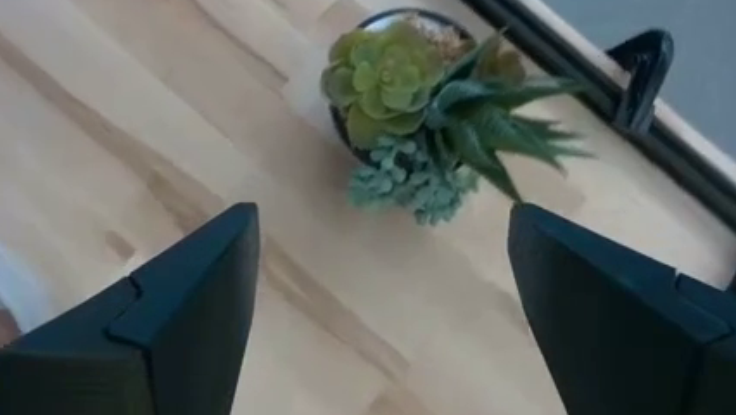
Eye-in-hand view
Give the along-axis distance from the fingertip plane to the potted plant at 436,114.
Approx. 185 mm.
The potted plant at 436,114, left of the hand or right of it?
Right, that's it.
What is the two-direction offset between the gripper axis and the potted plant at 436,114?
Go 36 mm to the right and 41 mm down.
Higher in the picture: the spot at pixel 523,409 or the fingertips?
The fingertips are higher in the picture.
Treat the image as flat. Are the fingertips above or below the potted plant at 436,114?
In the image, the fingertips are below the potted plant at 436,114.
